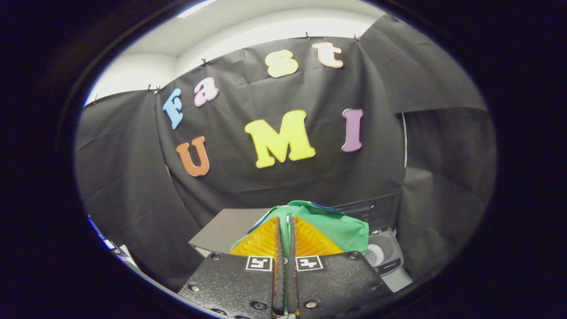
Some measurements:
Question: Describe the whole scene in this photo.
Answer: A wide-angle view looks past a gripper with yellow-orange fingers and black-and-white square markers towards a piece of green fabric. Behind it hangs a black curtain decorated with colourful letters that spell "Fast UMI". A pale wall and ceiling show above the curtain.

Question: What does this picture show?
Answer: It shows a fisheye view of a gripper at some green cloth, in front of a black curtain with colourful letters on it.

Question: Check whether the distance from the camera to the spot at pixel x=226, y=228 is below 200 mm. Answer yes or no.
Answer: No

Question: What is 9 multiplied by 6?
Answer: 9 multiplied by 6 is 54.

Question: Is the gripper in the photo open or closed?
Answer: The gripper looks closed, or very nearly so.

